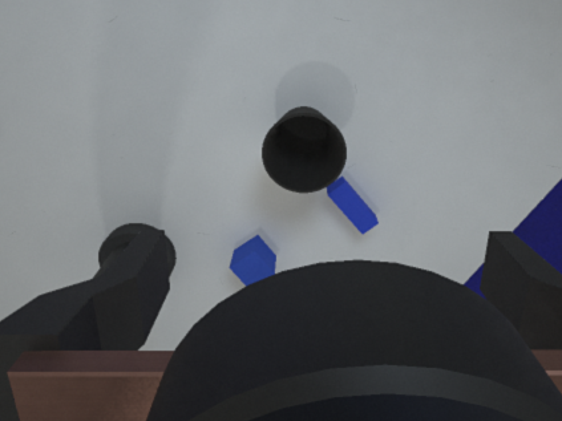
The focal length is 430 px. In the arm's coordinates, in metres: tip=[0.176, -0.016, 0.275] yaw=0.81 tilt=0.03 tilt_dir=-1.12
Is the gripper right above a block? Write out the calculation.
Block: at (352, 205)
Going straight down, the gripper lands at: (307, 74)
Gap right in the image ≈ 0.054 m
Gap up in the image ≈ -0.145 m
Image right, in the arm's axes = (cos(yaw), sin(yaw)) = (cos(0.81), sin(0.81)) = (0.689, 0.724)
Image up, in the arm's axes = (-sin(yaw), cos(yaw)) = (-0.724, 0.689)
Move = gap right × image right + gap up × image up = 0.054 × (0.689, 0.724) + (-0.145) × (-0.724, 0.689) = (0.142, -0.061) m
Target = tip + move = (0.176, -0.016) + (0.142, -0.061) = (0.318, -0.077) m
Distance to move = √(0.142² + (-0.061)²) = 0.155 m
Lined up (within 0.02 m)? 0.155 ≥ 0.02, so no
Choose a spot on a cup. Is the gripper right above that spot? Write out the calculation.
Cup: at (304, 150)
Going straight down, the gripper lands at: (307, 74)
Gap right in the image ≈ -0.001 m
Gap up in the image ≈ -0.086 m
Image right, in the arm's axes = (cos(yaw), sin(yaw)) = (cos(0.81), sin(0.81)) = (0.689, 0.724)
Image up, in the arm's axes = (-sin(yaw), cos(yaw)) = (-0.724, 0.689)
Move = gap right × image right + gap up × image up = -0.001 × (0.689, 0.724) + (-0.086) × (-0.724, 0.689) = (0.062, -0.060) m
Target = tip + move = (0.176, -0.016) + (0.062, -0.060) = (0.238, -0.076) m
Distance to move = √(0.062² + (-0.060)²) = 0.086 m
Lined up (within 0.02 m)? 0.086 ≥ 0.02, so no
